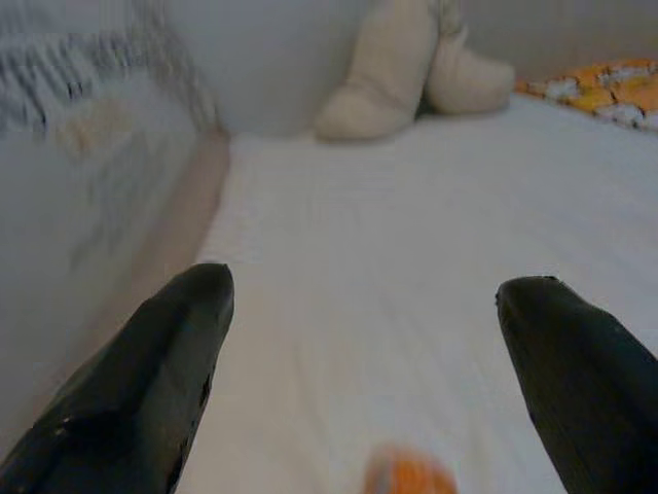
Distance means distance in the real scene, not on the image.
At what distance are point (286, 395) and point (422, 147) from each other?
23.98 inches

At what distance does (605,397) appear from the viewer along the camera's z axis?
6.5 cm

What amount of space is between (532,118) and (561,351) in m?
0.942

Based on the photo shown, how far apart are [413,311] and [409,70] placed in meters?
0.663

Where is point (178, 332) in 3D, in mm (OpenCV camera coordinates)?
(-26, 14, 70)

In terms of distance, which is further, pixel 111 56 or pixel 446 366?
pixel 111 56

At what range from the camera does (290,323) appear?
1.499 ft

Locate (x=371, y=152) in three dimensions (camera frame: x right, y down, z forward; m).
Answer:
(0.075, -0.197, 0.853)

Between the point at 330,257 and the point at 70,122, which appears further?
the point at 330,257

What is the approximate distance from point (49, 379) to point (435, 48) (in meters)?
0.928

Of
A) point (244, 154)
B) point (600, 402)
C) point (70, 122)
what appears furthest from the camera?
point (244, 154)

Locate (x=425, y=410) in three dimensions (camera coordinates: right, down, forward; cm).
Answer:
(7.4, 13.1, 34.1)

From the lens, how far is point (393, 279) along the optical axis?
498mm

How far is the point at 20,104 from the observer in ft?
1.234

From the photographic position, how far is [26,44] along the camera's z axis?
413mm

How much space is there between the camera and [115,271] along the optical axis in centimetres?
45.3

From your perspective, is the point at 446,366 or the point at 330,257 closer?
the point at 446,366

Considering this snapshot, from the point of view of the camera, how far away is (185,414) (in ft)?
0.240

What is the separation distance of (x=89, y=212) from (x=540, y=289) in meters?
0.457

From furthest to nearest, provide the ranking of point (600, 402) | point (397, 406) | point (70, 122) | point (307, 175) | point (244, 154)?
1. point (244, 154)
2. point (307, 175)
3. point (70, 122)
4. point (397, 406)
5. point (600, 402)

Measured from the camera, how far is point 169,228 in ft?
1.976

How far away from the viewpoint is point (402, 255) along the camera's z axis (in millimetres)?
536

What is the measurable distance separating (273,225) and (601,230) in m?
0.450
